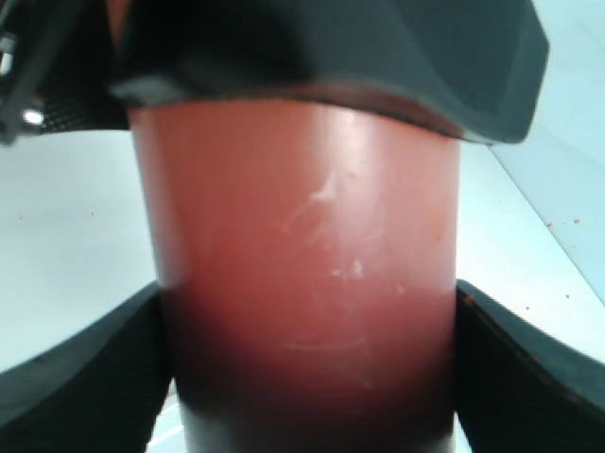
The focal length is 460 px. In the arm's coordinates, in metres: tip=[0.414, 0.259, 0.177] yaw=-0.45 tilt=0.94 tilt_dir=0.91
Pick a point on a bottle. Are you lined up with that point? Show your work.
Bottle: pixel (302, 265)
Spot straight below the gripper: (307, 338)
Offset right in the picture: about -0.016 m
Offset up in the picture: about -0.002 m
Picture right, in the arm's axes = (cos(yaw), sin(yaw)) = (cos(-0.45), sin(-0.45)) = (0.900, -0.435)
Picture up, in the arm's axes = (-sin(yaw), cos(yaw)) = (0.435, 0.900)
Move = offset right * picture right + offset up * picture up = -0.016 * (0.900, -0.435) + (-0.002) * (0.435, 0.900) = (-0.015, 0.005) m
Goal = tip + move = (0.414, 0.259) + (-0.015, 0.005) = (0.399, 0.264) m
Distance to move = sqrt((-0.015)^2 + 0.005^2) = 0.016 m
Lined up (within 0.02 m)? 0.016 < 0.02, so yes
